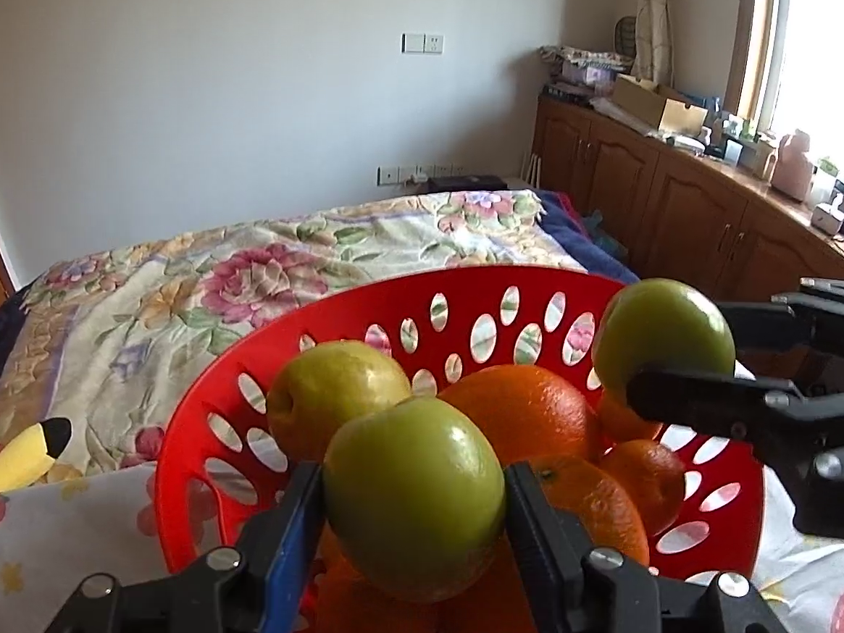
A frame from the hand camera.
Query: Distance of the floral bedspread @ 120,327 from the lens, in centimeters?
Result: Roughly 73.4cm from the viewpoint.
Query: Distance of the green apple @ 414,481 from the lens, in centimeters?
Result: Roughly 9.5cm from the viewpoint.
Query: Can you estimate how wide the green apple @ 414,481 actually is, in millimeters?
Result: roughly 43mm
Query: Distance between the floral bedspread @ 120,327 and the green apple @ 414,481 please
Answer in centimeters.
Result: It's about 86.9cm.
